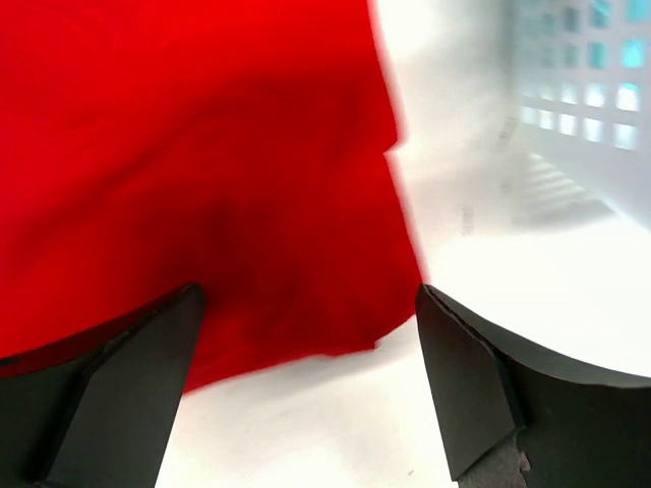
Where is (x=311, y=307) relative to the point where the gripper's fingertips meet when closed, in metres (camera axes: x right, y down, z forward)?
(0.000, 0.009, 0.026)

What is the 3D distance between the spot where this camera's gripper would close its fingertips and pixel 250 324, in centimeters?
3.6

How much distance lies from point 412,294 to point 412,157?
0.06m

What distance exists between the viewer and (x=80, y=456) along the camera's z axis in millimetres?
76

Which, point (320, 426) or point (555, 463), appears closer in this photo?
point (555, 463)

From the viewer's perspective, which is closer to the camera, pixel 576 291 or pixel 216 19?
pixel 216 19

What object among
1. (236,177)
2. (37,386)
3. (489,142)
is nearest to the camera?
(37,386)

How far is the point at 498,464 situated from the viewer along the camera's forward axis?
0.265 feet

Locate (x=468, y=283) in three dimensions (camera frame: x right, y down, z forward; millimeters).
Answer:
(74, 17, 205)

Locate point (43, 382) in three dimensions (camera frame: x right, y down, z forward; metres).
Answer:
(-0.047, 0.022, 0.066)

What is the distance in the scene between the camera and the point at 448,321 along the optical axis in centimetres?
11.3

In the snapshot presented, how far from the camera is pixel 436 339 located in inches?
4.91

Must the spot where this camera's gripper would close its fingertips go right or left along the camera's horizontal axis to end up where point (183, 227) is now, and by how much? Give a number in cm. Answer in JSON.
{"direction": "left", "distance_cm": 4.8}

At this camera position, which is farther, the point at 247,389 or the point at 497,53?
the point at 247,389

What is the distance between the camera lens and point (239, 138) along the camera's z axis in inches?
5.83

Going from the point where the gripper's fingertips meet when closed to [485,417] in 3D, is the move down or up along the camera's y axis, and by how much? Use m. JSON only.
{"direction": "down", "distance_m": 0.020}

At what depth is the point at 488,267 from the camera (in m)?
0.20

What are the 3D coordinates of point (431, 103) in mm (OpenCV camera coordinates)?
(44, -62, 166)

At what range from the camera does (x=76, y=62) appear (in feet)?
0.41

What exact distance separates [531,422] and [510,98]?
0.15 meters

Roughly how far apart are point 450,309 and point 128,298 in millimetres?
120

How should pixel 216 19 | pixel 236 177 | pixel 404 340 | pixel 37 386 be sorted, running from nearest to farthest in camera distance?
pixel 37 386
pixel 216 19
pixel 236 177
pixel 404 340

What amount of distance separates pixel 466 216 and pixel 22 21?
18.2 centimetres

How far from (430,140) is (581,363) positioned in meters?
0.12

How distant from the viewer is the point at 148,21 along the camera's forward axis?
12.6cm

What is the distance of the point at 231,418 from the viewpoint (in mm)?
195

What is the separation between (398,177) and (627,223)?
146 mm
